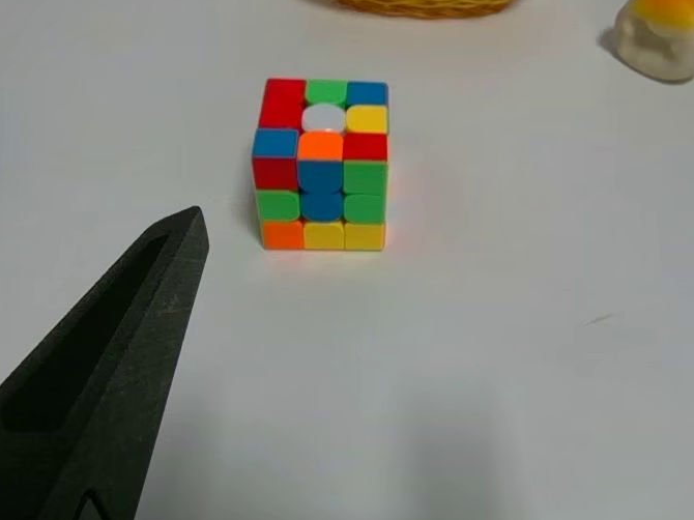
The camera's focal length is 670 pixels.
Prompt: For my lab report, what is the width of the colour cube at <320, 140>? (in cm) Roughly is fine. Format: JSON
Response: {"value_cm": 6}

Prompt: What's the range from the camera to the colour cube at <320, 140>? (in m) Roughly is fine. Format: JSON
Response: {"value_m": 0.28}

